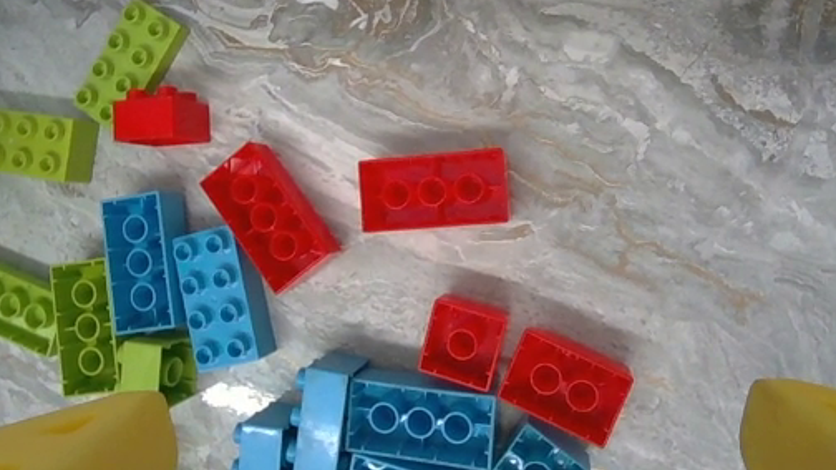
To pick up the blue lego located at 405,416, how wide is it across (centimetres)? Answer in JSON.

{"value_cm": 3.4}

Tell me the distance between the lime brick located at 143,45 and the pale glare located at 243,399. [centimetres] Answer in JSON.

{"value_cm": 18.2}

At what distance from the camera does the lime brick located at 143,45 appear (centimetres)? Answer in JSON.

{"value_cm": 32.2}

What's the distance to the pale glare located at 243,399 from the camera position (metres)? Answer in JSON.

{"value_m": 0.313}

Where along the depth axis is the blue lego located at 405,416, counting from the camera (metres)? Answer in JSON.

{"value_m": 0.277}

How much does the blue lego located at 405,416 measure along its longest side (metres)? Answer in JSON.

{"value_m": 0.063}

